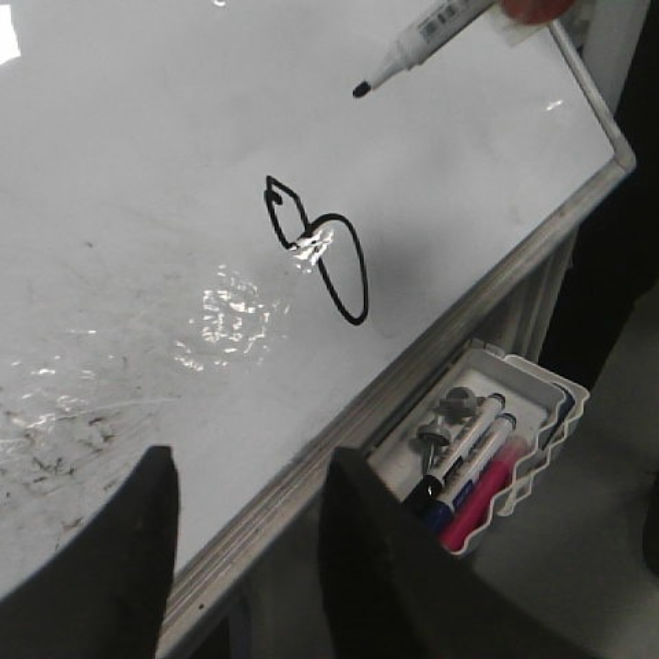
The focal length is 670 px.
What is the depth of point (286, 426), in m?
0.299
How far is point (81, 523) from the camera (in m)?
0.239
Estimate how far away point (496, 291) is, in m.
0.404
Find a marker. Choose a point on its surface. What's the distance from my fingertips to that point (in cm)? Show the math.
Where the fingertips would meet: at (251, 494), depth ≈ 11.6 cm
Marker: at (434, 28), depth ≈ 25.6 cm
Ahead = object depth - fingertip depth = 25.6 - 11.6 = 14.0 cm
Right of the fingertips ≈ 6.8 cm
Down from the fingertips ≈ -13.6 cm
Straight-line distance = sqrt(ahead^2 + right^2 + down^2) = sqrt(14.0^2 + 6.8^2 + (-13.6)^2) = 20.7 cm
